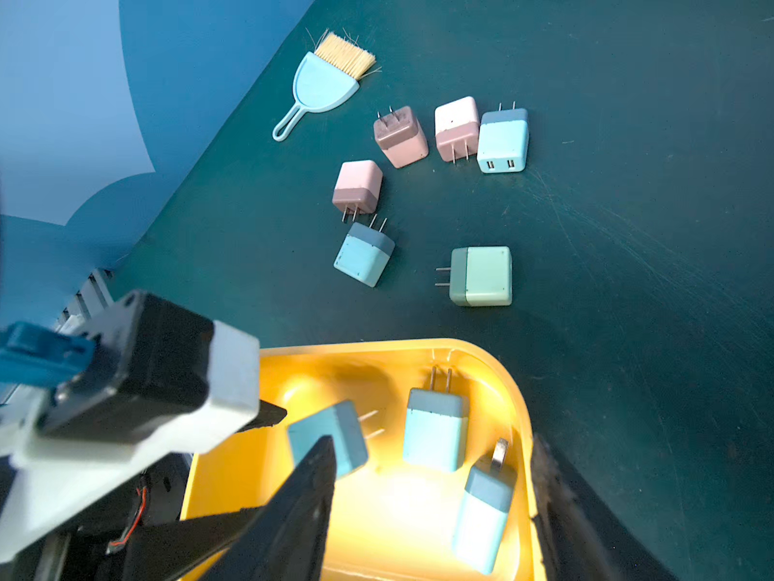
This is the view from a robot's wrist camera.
(1) For a vector drawn from the light-blue plug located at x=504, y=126 to the light-blue dustpan in image coordinates, does its horizontal component point left or right?
Solution: left
(2) If the light-blue dustpan and the light-blue plug swapped places, would the light-blue dustpan end up farther from the camera than it is now?
Solution: no
(3) In a horizontally flipped copy of this photo, which side of the light-blue plug would the light-blue dustpan be on: left or right?
Solution: right
(4) In a depth image where larger numbers mean farther from the camera, which would have the smaller value, the light-blue dustpan or the light-blue plug?
Solution: the light-blue plug
